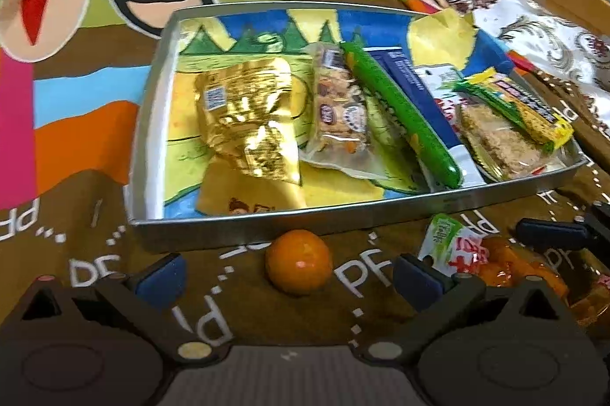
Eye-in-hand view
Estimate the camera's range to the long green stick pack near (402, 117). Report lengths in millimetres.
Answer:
Close to 200 mm.
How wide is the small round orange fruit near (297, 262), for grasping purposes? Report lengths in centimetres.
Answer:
3.3 cm
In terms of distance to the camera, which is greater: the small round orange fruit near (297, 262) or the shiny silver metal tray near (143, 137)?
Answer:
That would be the shiny silver metal tray.
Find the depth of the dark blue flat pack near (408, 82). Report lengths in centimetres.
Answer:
24.9 cm.
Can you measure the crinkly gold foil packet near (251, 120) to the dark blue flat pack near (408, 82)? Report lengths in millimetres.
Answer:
Roughly 143 mm in a straight line.
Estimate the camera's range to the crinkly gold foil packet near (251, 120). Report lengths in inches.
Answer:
Depth: 7.4 in.
